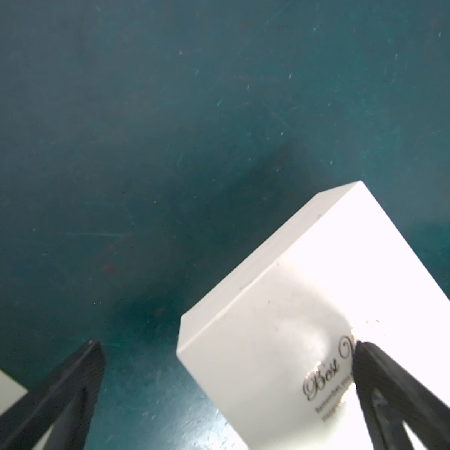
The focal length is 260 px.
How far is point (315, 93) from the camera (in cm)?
13.5
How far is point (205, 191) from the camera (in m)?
0.125
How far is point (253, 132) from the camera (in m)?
0.129
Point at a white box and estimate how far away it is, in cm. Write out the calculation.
Location: (334, 283)
Opposite edges: (228, 421), (429, 274)
Apparent size = √((429 − 228)² + (421 − 274)²) = 249 px
Real size ≈ 8.7 cm
Depth = focal length × real size / apparent size = 260 × 8.7 / 249 = 9.1 cm
